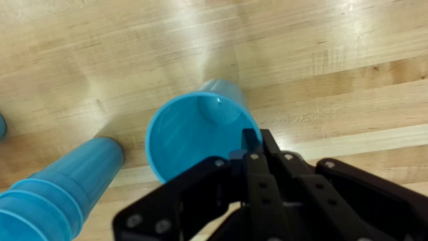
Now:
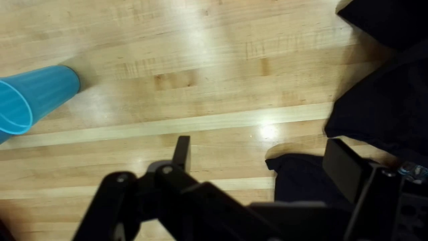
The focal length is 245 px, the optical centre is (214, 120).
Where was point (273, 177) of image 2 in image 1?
out of view
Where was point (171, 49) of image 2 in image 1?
[412, 22]
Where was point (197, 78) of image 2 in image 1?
out of view
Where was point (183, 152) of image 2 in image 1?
on the gripper
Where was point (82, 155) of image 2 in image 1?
hidden
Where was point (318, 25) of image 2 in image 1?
out of view
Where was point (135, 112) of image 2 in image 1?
[322, 124]
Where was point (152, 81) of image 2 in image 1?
[363, 75]
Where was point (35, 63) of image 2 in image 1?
[180, 60]
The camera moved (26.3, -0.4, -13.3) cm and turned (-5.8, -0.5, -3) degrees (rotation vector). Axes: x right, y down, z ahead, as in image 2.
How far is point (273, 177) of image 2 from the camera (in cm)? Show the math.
Match in image 1: out of view, so can't triangulate
Depth by eye ≈ 43.8 cm
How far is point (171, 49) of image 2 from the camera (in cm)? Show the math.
Match in image 1: (412, 22)
Lens distortion: small
Corrected for the turn = (412, 22) rotated by (5.8, 0.5, 3) degrees = (431, 2)
Parallax in x = 431 - 171 = 260 px
Pixels from centre = 431 - 214 = 217 px
Depth = (focal length · move right - pixels from centre · move ahead) / parallax = (245 · 26.3 - 217 · (-13.3)) / 260 = (6443.5 - (-2886.1)) / 260 = 9329.6 / 260 = 35.9 cm
